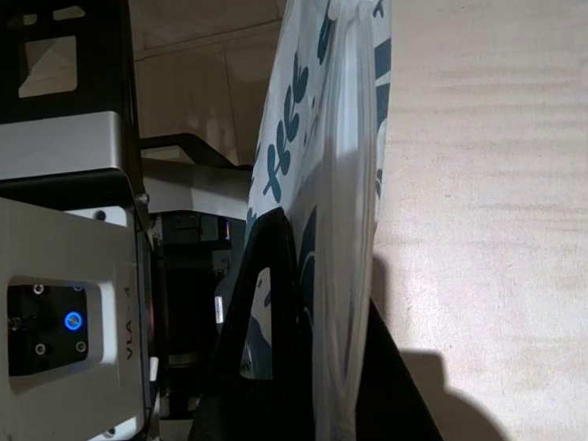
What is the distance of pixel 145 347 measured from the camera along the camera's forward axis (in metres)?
0.44

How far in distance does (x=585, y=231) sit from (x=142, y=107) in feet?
3.42

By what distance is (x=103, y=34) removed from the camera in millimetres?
461

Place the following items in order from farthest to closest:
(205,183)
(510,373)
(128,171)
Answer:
(205,183) → (128,171) → (510,373)

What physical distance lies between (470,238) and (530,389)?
0.08 m

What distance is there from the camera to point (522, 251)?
0.865ft

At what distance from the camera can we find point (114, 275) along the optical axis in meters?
0.40

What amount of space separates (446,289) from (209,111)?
0.92m

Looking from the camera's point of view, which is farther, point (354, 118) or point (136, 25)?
point (136, 25)

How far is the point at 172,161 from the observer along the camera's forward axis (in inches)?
34.73

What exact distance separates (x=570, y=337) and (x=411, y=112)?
5.36 inches

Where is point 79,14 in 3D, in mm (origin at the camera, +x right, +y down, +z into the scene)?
(-202, -193, 470)

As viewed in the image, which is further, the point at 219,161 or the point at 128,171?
the point at 219,161

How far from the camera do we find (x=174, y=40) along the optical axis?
1.16 metres

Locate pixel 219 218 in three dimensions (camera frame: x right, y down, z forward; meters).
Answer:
(-0.124, -0.003, 0.828)

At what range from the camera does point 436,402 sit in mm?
257

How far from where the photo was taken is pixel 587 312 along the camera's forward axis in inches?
10.10
